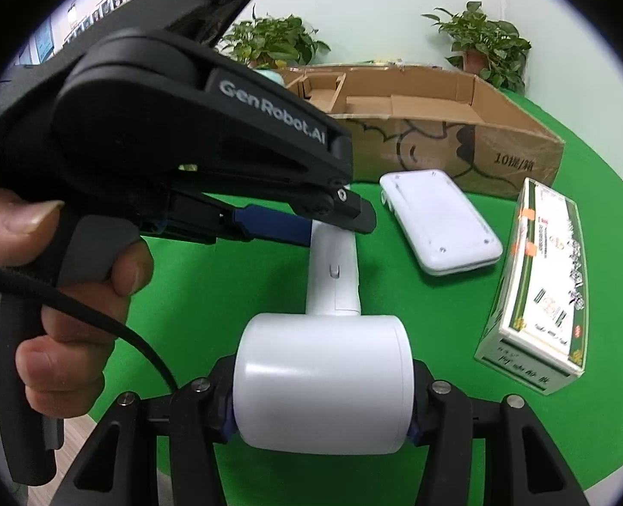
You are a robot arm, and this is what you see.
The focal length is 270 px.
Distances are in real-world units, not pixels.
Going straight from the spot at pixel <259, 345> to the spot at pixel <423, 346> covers 9.8 cm.
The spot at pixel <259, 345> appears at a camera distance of 8.3 cm.
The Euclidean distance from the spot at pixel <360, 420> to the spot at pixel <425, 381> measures 2.8 cm.
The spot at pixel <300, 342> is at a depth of 8.3 cm.
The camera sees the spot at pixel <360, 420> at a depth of 6.9 cm.
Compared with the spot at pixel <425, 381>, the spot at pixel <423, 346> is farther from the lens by 5.4 cm.
